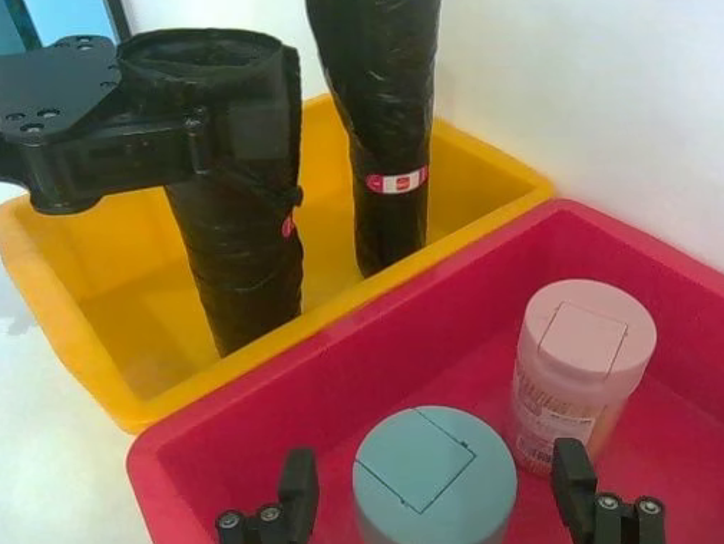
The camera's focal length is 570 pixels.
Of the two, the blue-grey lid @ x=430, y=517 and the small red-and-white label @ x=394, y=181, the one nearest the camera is the blue-grey lid.
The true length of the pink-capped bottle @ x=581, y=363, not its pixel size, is 9 cm.
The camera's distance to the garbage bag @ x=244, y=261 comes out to 23 cm.
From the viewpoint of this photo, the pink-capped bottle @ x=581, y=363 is 20 cm away.
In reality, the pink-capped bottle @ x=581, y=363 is 4 cm wide.
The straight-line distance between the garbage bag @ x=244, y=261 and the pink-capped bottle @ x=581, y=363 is 13 cm.
